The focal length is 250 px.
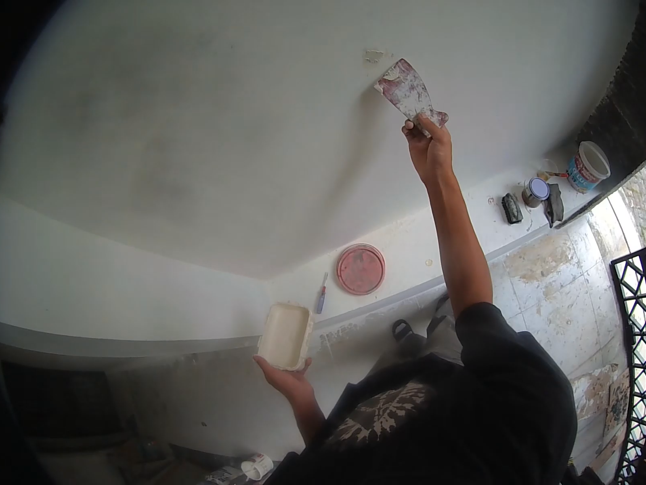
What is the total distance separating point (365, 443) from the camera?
0.673ft

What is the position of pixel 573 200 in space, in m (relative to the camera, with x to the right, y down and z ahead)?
(1.067, -0.196, 0.646)

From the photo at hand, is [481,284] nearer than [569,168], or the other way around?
[481,284]

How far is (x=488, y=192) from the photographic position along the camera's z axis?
826 mm

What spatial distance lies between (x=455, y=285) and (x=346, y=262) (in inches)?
23.32

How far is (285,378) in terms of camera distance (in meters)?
0.411

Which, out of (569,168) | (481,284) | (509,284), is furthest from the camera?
(509,284)

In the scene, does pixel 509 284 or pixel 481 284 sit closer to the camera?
pixel 481 284

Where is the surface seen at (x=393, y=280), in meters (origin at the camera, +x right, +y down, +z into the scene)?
(0.257, 0.140, 0.879)

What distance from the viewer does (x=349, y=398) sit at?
0.395 metres

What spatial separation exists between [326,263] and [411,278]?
34.4 cm

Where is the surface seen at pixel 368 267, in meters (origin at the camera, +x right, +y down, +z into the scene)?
(0.167, 0.092, 0.900)

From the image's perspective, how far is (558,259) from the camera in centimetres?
103.1

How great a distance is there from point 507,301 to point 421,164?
1261mm

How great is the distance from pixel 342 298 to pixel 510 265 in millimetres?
1080

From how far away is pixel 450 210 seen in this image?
1.160ft

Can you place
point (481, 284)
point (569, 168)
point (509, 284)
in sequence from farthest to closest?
1. point (509, 284)
2. point (569, 168)
3. point (481, 284)

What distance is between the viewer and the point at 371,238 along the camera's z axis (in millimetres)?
949

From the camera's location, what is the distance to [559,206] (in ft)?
2.174

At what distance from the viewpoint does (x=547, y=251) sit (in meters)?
1.087

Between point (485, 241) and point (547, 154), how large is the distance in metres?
0.556

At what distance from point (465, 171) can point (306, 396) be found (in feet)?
3.116

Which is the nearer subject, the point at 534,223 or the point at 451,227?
the point at 451,227
